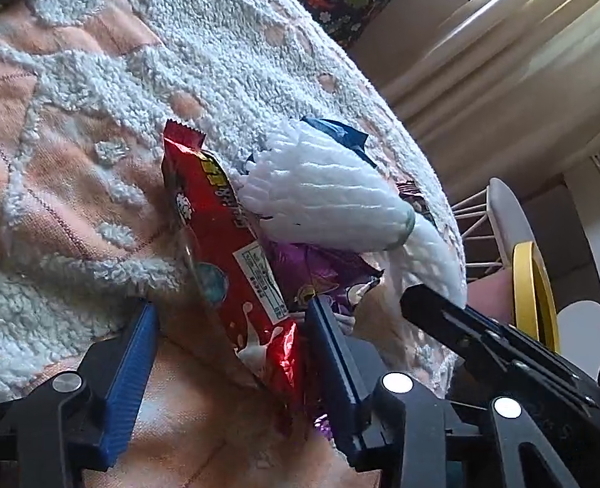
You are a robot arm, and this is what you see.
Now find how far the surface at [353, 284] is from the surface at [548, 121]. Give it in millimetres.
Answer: 1319
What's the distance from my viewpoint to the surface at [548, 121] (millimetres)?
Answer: 1068
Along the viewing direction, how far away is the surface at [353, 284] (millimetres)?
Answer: 142
